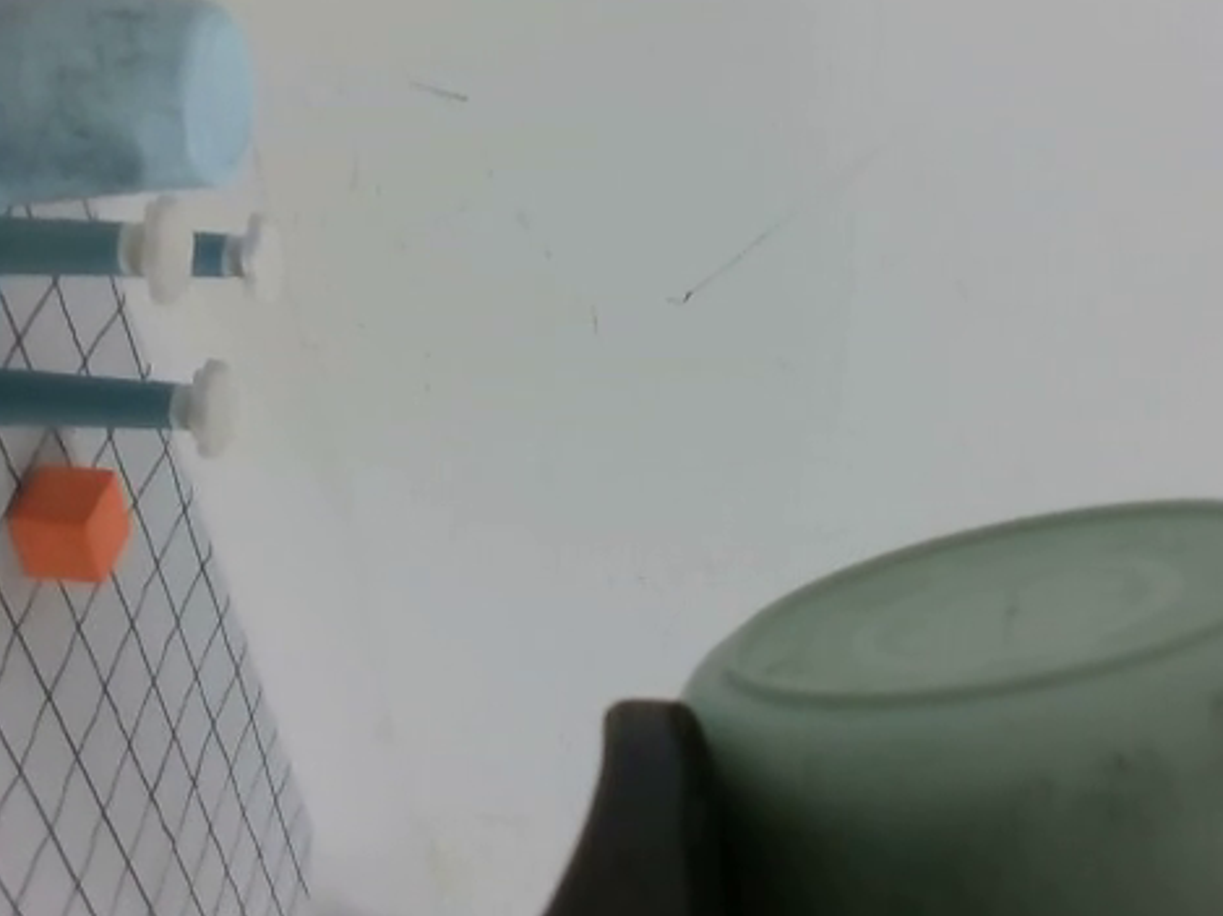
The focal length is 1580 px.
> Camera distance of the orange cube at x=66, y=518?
The depth is 681 millimeters.
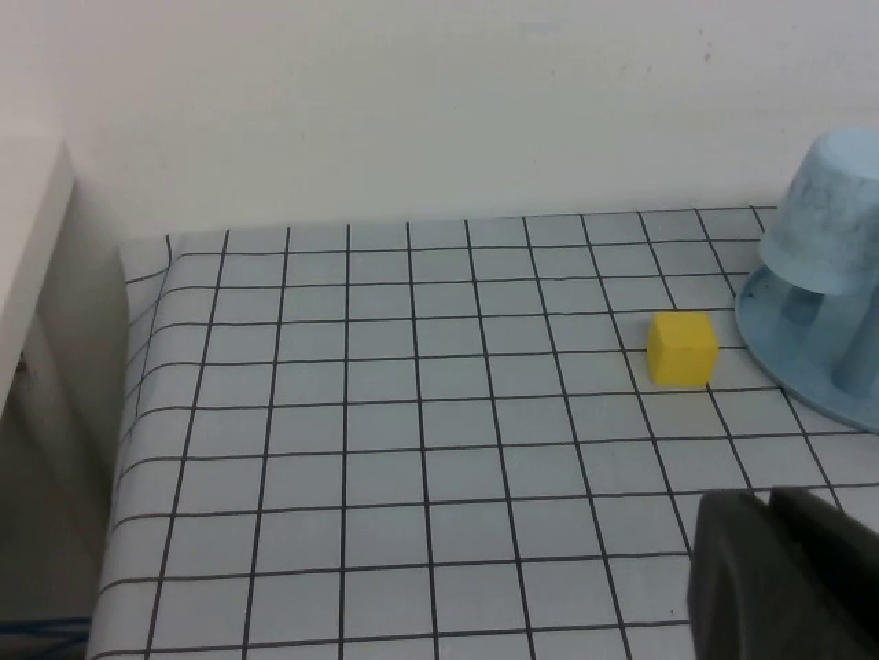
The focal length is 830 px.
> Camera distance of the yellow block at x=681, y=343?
The depth is 555 millimeters.
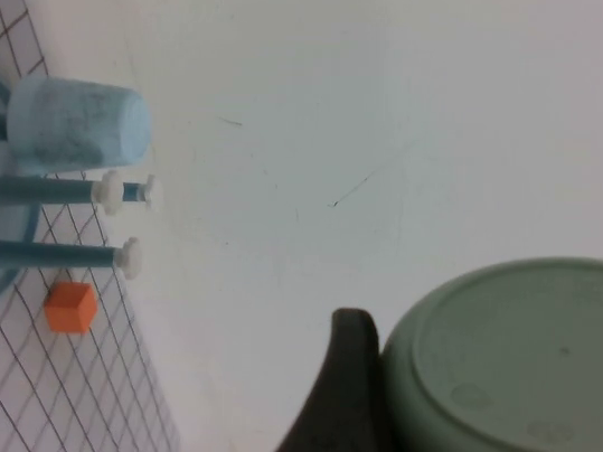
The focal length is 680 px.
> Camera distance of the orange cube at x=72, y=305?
The depth is 679 millimeters.
